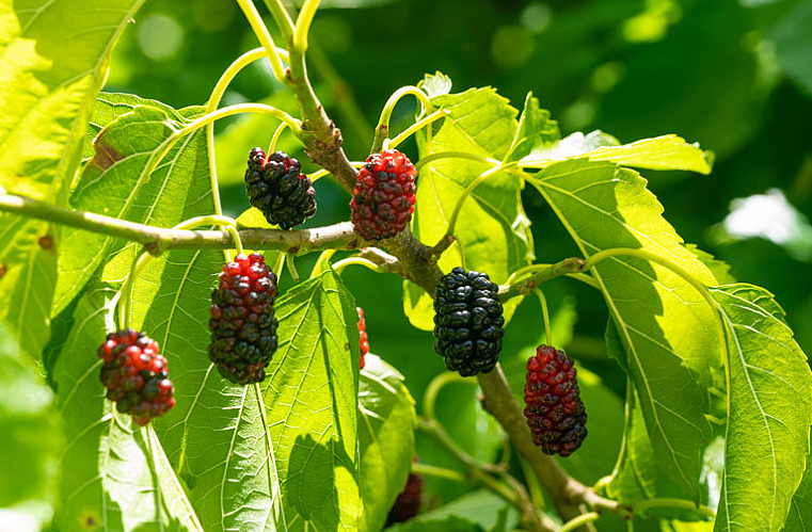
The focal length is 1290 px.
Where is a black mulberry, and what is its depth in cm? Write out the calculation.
Position in the image: (467, 322)
Endpoints: (461, 268), (472, 374)
Span in the image = √((472 − 461)² + (374 − 268)²) = 107 px
Actual span ≈ 2.2 cm
Distance from the camera = focal length × actual span / span in the image = 1290 × 2.2 / 107 = 26.5 cm
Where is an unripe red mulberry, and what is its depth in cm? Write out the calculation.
Position in the image: (243, 319)
Endpoints: (239, 383), (251, 254)
Span in the image = √((251 − 239)² + (383 − 254)²) = 130 px
Actual span ≈ 2.4 cm
Distance from the camera = focal length × actual span / span in the image = 1290 × 2.4 / 130 = 23.8 cm
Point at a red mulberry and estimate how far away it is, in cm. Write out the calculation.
Position in the image: (554, 402)
Endpoints: (544, 345), (562, 456)
Span in the image = √((562 − 544)² + (456 − 345)²) = 112 px
Actual span ≈ 2.3 cm
Distance from the camera = focal length × actual span / span in the image = 1290 × 2.3 / 112 = 26.5 cm
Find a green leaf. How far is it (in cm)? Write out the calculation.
Position in the image: (645, 303)
Endpoints: (590, 162), (696, 498)
Span in the image = √((696 − 590)² + (498 − 162)²) = 352 px
Actual span ≈ 7.5 cm
Distance from the camera = focal length × actual span / span in the image = 1290 × 7.5 / 352 = 27.5 cm
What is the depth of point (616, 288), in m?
0.28
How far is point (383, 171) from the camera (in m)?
0.26
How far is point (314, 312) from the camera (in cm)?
27.0
